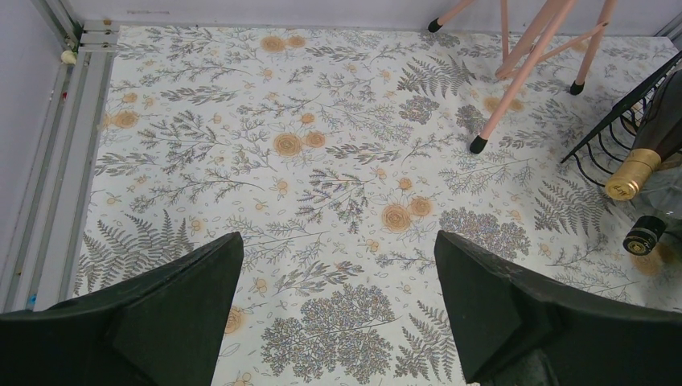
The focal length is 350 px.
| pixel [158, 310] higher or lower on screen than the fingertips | Lower. |
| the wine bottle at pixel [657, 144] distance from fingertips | 431mm. |
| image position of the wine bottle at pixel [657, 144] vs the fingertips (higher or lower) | Higher. |
